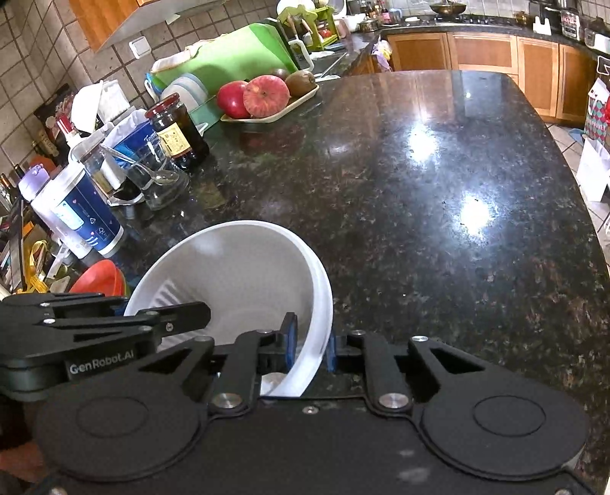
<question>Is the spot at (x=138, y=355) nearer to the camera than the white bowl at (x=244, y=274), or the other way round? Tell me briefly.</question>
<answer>The spot at (x=138, y=355), by the look of it.</answer>
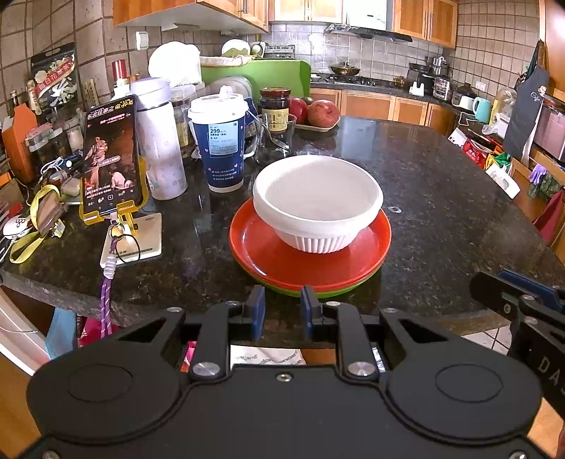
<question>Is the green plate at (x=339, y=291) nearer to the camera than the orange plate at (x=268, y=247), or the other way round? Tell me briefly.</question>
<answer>The green plate, by the look of it.</answer>
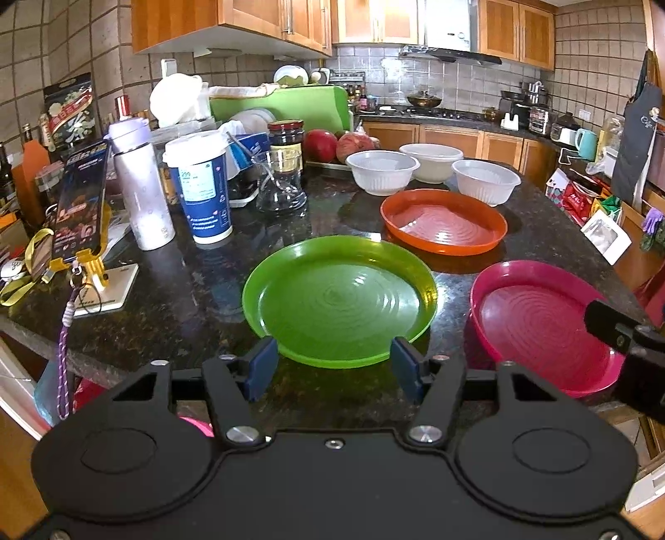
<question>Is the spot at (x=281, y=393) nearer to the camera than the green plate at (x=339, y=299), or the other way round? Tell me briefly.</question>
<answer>The spot at (x=281, y=393), by the look of it.</answer>
